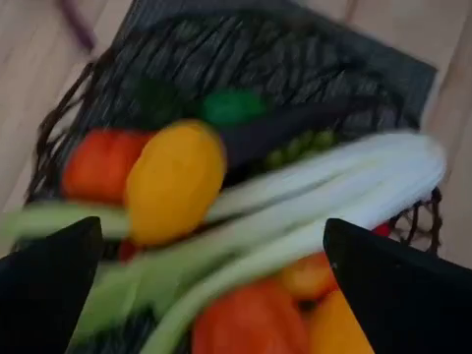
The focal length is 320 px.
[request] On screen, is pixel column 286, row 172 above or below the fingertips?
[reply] Above.
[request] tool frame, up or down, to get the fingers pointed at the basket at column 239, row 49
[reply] Up.
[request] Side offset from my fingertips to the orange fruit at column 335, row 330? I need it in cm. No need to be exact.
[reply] 9 centimetres right.
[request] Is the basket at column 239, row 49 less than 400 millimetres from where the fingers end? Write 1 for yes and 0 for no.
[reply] 1
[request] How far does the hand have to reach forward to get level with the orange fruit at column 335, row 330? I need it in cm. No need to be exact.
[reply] About 7 centimetres.
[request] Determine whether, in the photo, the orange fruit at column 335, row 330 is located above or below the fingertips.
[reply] Below.
